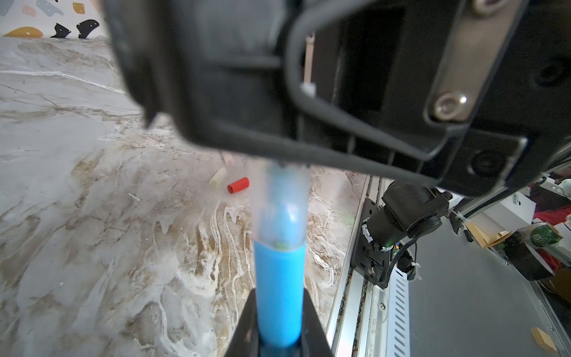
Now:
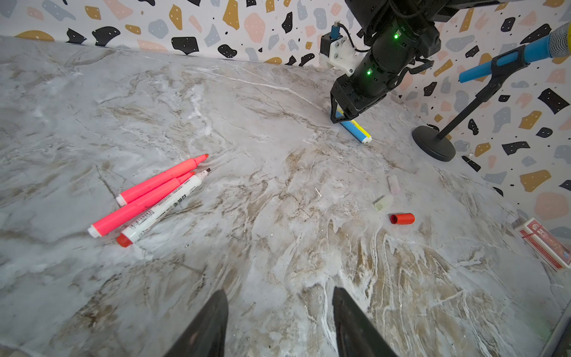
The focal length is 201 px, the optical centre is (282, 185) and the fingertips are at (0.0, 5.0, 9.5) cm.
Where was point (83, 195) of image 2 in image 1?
out of view
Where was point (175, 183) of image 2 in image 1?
out of view
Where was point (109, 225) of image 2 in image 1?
out of view
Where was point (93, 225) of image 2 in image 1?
out of view
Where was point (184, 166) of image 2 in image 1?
out of view
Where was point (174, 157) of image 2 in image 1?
out of view
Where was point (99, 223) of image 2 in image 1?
out of view
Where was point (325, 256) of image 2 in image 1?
[156, 266]
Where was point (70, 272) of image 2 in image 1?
out of view
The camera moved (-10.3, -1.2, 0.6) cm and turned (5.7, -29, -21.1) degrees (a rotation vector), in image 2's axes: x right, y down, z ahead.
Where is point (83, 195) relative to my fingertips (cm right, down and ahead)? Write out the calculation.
Match in image 1: out of view, so can't triangulate
Estimated depth ≈ 22.8 cm
Right of the camera = (x - centre x) · depth / focal length = (83 - 282) · 22.8 / 201 = -22.6 cm
Down from the camera = (y - centre y) · depth / focal length = (195 - 185) · 22.8 / 201 = 1.1 cm
Offset = (right, down, depth) - fingertips = (-22.6, 1.1, 22.8) - (0.0, 5.0, 9.5) = (-22.6, -3.9, 13.3) cm
Between the fingers? no
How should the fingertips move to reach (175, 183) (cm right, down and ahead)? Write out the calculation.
Match in image 1: out of view, so can't triangulate
Estimated depth ≈ 25.4 cm
Right of the camera = (x - centre x) · depth / focal length = (175 - 282) · 25.4 / 201 = -13.5 cm
Down from the camera = (y - centre y) · depth / focal length = (183 - 185) · 25.4 / 201 = -0.3 cm
Offset = (right, down, depth) - fingertips = (-13.5, -0.3, 25.4) - (0.0, 5.0, 9.5) = (-13.5, -5.3, 15.9) cm
Between the fingers? no
